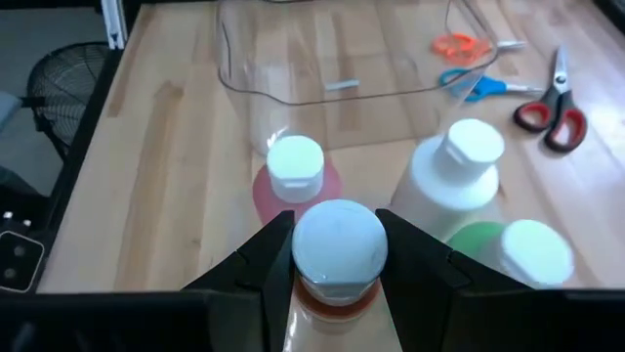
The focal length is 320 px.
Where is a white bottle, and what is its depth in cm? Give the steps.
Pixel: (447, 186)
Opposite edges: (414, 153), (492, 198)
Span in the image = √((492 - 414)² + (198 - 153)²) = 90 px
Real span ≈ 4.7 cm
Depth = focal length × real span / span in the image = 320 × 4.7 / 90 = 16.7 cm
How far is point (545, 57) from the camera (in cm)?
43.7
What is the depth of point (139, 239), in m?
0.303
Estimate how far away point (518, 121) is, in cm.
37.0
